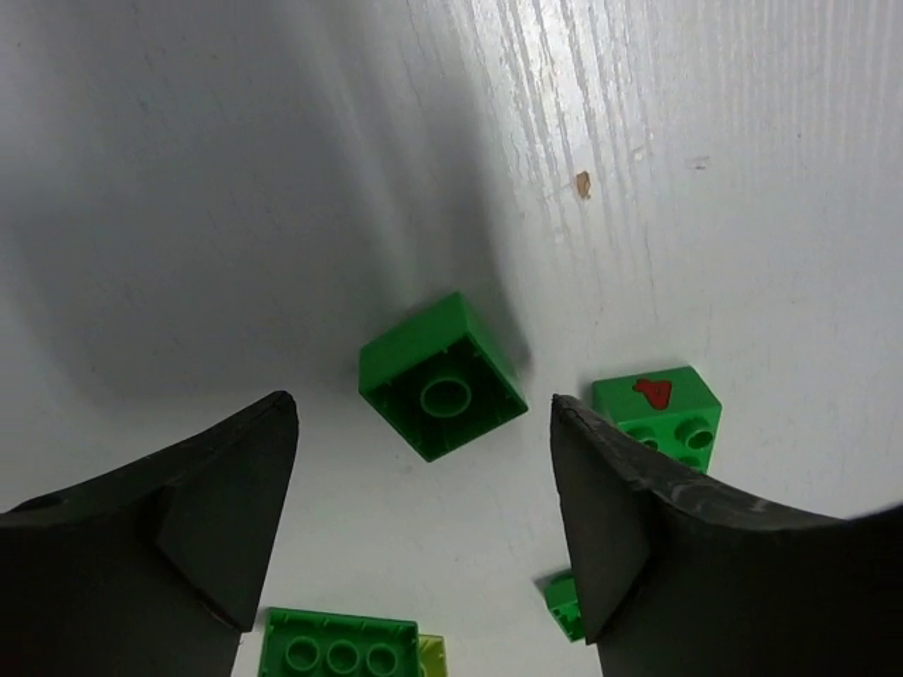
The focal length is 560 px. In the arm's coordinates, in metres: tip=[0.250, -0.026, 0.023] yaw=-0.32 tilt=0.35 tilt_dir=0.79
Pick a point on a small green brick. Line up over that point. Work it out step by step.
Small green brick: pixel (305, 642)
Going straight down, the gripper lands at: (421, 405)
Gap right in the image ≈ -0.047 m
Gap up in the image ≈ -0.122 m
Image right, in the arm's axes = (cos(yaw), sin(yaw)) = (cos(-0.32), sin(-0.32)) = (0.949, -0.315)
Image up, in the arm's axes = (-sin(yaw), cos(yaw)) = (0.315, 0.949)
Move = gap right * image right + gap up * image up = -0.047 * (0.949, -0.315) + (-0.122) * (0.315, 0.949) = (-0.083, -0.101) m
New position = tip + move = (0.250, -0.026) + (-0.083, -0.101) = (0.167, -0.127) m
Distance to move = sqrt((-0.083)^2 + (-0.101)^2) = 0.131 m
Lined up to begin with (within 0.02 m)? 0.131 >= 0.02, so no
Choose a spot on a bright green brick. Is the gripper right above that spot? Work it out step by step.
Bright green brick: pixel (431, 642)
Going straight down, the gripper lands at: (421, 405)
Gap right in the image ≈ 0.003 m
Gap up in the image ≈ -0.149 m
Image right, in the arm's axes = (cos(yaw), sin(yaw)) = (cos(-0.32), sin(-0.32)) = (0.949, -0.315)
Image up, in the arm's axes = (-sin(yaw), cos(yaw)) = (0.315, 0.949)
Move = gap right * image right + gap up * image up = 0.003 * (0.949, -0.315) + (-0.149) * (0.315, 0.949) = (-0.044, -0.142) m
New position = tip + move = (0.250, -0.026) + (-0.044, -0.142) = (0.206, -0.168) m
Distance to move = sqrt((-0.044)^2 + (-0.142)^2) = 0.149 m
Lined up (within 0.02 m)? 0.149 >= 0.02, so no
